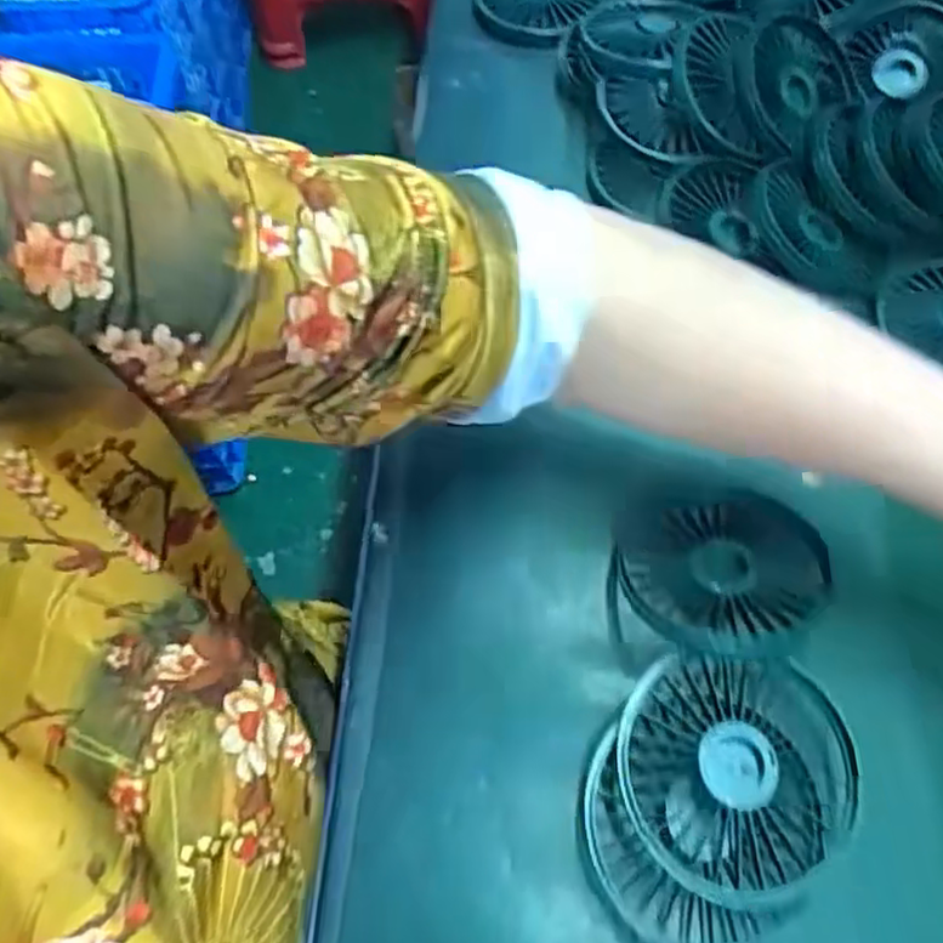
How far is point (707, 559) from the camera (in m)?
0.337
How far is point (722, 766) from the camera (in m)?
0.294
